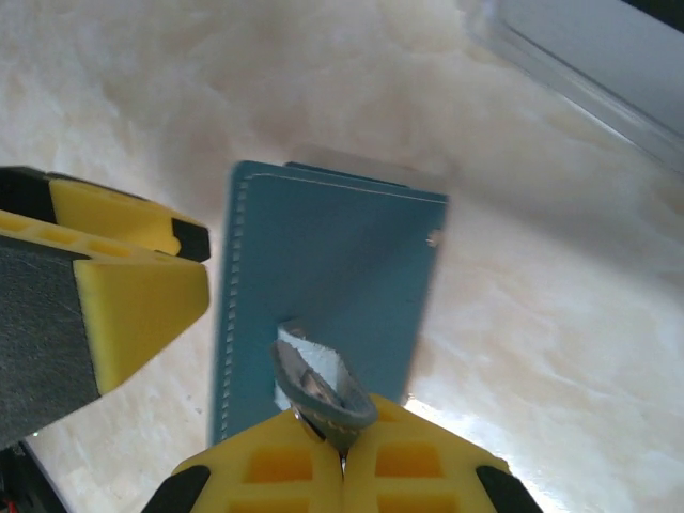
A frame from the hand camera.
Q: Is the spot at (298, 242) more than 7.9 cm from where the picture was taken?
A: yes
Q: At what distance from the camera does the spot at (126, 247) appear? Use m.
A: I'd say 0.115 m.
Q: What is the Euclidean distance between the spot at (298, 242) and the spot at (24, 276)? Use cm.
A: 6.1 cm
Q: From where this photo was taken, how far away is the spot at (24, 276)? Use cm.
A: About 8.9 cm from the camera.
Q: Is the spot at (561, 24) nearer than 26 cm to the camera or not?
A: yes
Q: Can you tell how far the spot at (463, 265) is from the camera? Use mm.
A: Estimated at 154 mm.
